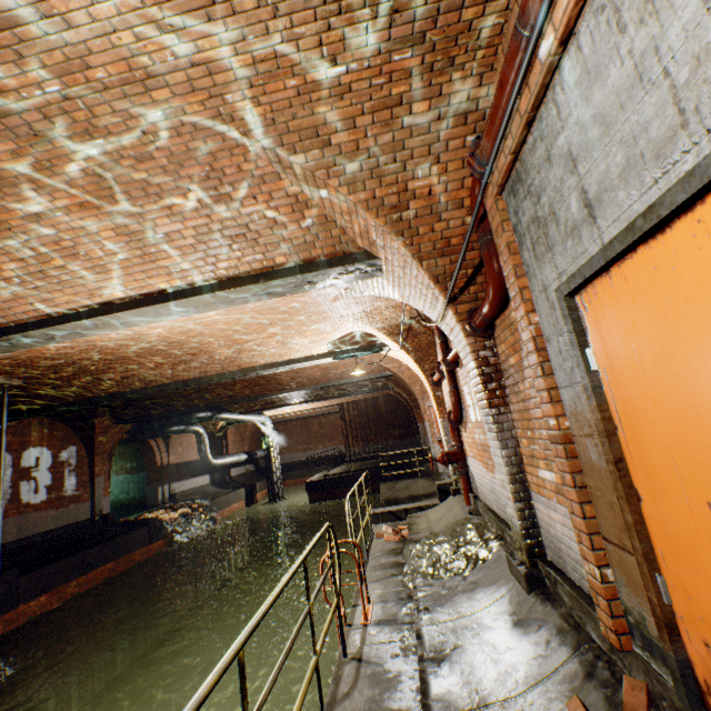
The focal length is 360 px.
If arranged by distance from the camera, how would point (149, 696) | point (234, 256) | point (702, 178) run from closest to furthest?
point (702, 178) < point (234, 256) < point (149, 696)

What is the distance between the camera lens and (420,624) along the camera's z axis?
387cm

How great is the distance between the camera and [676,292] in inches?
55.4

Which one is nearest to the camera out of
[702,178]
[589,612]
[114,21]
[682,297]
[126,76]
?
[702,178]

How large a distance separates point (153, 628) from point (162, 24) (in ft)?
60.6

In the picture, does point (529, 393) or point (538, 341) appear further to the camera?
point (529, 393)

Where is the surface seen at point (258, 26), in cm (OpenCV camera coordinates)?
(-60, -205, 221)

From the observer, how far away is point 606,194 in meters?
1.66

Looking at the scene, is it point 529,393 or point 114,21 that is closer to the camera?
point 114,21

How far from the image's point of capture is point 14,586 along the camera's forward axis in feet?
30.8

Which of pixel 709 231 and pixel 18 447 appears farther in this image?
pixel 18 447

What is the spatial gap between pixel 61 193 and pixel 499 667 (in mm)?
5577

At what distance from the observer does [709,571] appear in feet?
4.93

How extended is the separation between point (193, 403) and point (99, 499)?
5.75 metres

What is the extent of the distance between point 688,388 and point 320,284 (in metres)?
4.08

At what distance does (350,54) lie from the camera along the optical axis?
247 centimetres

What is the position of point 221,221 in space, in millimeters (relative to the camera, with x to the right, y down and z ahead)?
(-1424, -1424, 3781)

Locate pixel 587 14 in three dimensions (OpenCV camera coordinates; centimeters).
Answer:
(102, -151, 157)

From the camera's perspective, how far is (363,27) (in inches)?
91.1

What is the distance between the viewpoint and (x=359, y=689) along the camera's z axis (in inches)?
126

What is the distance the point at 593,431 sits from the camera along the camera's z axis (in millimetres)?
2150

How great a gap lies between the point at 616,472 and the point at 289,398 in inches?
693

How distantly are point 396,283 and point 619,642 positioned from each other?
13.3ft
